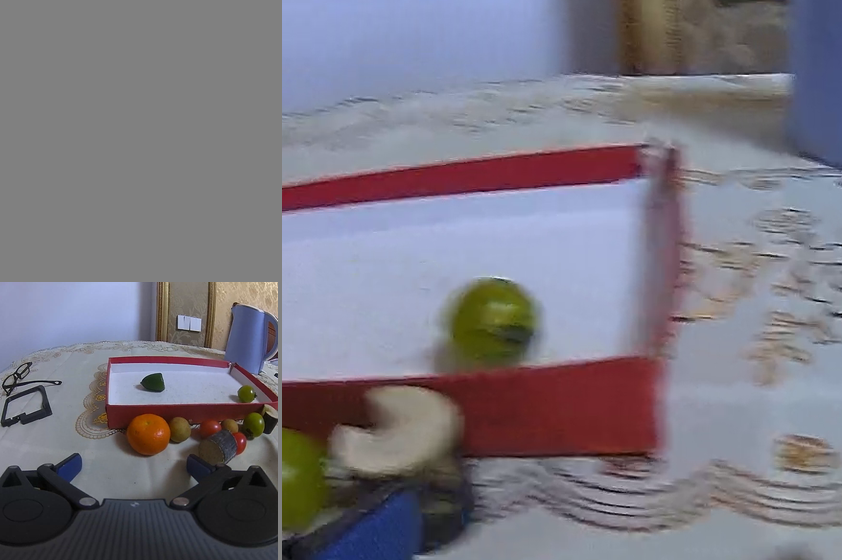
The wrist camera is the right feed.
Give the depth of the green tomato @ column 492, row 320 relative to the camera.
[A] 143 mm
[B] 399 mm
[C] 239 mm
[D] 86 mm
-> [C] 239 mm
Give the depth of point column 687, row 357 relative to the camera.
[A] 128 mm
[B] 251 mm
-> [B] 251 mm
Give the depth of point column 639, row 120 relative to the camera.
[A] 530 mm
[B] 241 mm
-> [A] 530 mm
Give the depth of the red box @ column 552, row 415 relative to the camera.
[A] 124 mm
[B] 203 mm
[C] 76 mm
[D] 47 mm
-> [B] 203 mm
